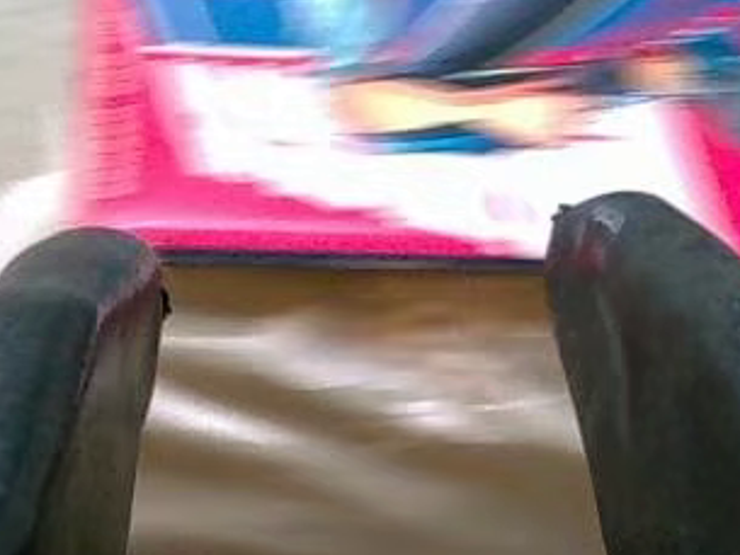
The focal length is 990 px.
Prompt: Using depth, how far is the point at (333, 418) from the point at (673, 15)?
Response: 13.0 cm

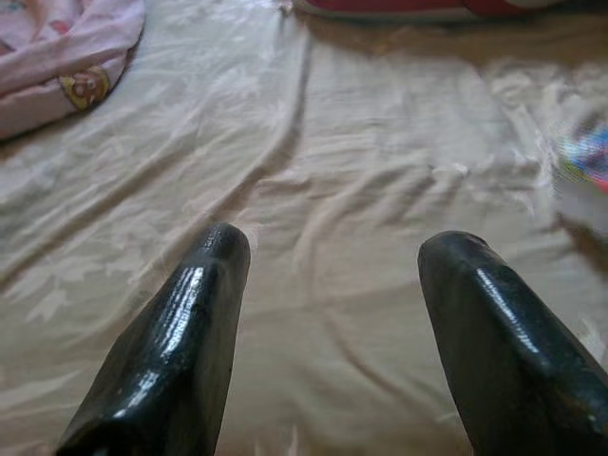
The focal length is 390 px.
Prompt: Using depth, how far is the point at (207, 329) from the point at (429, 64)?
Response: 62.7 cm

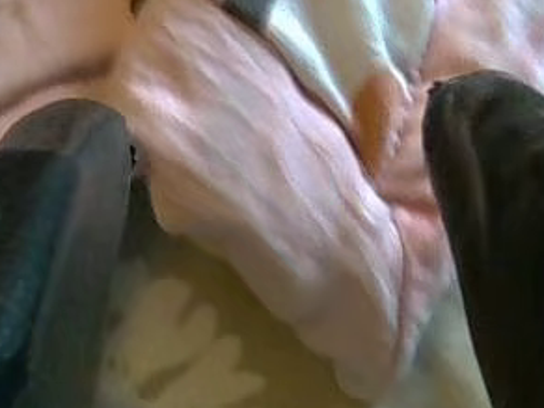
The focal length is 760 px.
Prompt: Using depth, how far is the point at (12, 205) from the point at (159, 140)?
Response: 8.8 cm

